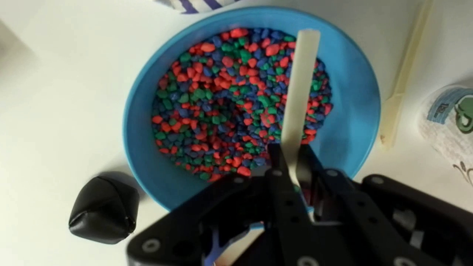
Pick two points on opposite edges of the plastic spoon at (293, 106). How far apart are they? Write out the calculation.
Actual size ≈ 1.2 cm
Edges: (285, 105), (306, 108)
Size in pixels = √((306 - 285)² + (108 - 105)²) = 21 px
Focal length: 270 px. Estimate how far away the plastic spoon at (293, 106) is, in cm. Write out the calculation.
Depth = focal length · actual size / size in pixels = 270 · 1.2 / 21 = 15.4 cm
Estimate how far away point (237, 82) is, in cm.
18.8
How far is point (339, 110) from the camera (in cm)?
21.6
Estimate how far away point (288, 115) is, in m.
0.152
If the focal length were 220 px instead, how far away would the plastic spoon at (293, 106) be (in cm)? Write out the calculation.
Depth = focal length · actual size / size in pixels = 220 · 1.2 / 21 = 12.6 cm
